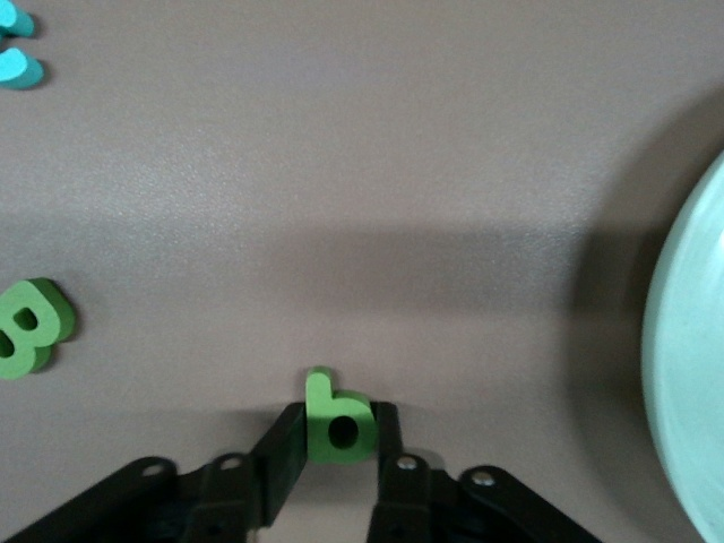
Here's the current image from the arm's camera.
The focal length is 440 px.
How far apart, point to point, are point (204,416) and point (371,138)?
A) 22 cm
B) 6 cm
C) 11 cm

C

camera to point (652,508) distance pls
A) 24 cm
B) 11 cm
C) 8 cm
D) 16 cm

D

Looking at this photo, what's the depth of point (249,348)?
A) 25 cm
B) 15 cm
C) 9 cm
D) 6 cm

B

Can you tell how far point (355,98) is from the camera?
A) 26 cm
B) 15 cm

B

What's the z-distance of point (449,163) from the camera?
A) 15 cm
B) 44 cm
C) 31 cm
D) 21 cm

A

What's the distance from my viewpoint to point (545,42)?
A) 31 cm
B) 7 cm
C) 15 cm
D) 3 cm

C

